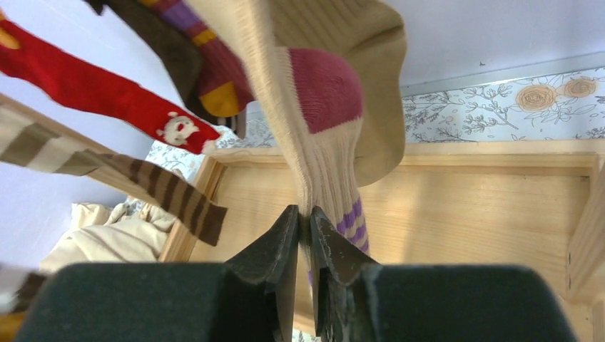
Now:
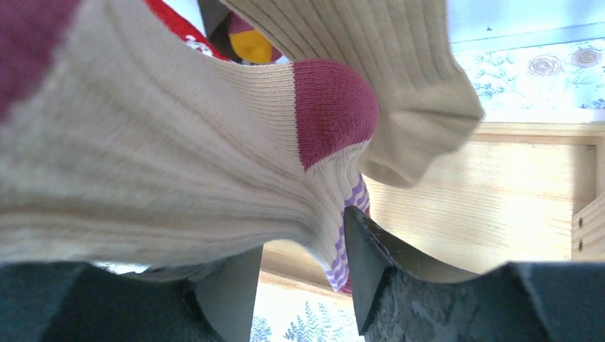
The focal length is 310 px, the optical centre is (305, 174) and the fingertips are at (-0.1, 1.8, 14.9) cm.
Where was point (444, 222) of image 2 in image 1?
[437, 256]
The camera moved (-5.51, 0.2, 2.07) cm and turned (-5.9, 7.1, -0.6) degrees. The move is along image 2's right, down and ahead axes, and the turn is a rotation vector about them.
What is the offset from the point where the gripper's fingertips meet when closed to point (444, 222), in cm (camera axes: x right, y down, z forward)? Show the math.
Same point in image 1: (437, 256)
Lens distortion: small
With the camera's turn undone = (437, 256) rotated by (5.9, -7.1, 0.6) degrees = (391, 221)
Parallax in x = 391 - 444 = -53 px
Pixels from centre = 391 - 305 = 86 px
Depth = (focal length * move right - pixels from centre * move ahead) / parallax = (310 * (-5.51) - 86 * 2.07) / (-53) = (-1708.1 - 178.02) / (-53) = -1886.12 / (-53) = 35.6 cm
Right of the camera = (x - centre x) * depth / focal length = (444 - 305) * 35.6 / 310 = 16.0 cm
Down from the camera = (y - centre y) * depth / focal length = (222 - 174) * 35.6 / 310 = 5.5 cm
Offset = (right, down, depth) - fingertips = (16.0, 5.5, 35.6) - (-0.1, 1.8, 14.9) = (16.1, 3.7, 20.7) cm
Is that point where the fingertips would close? no
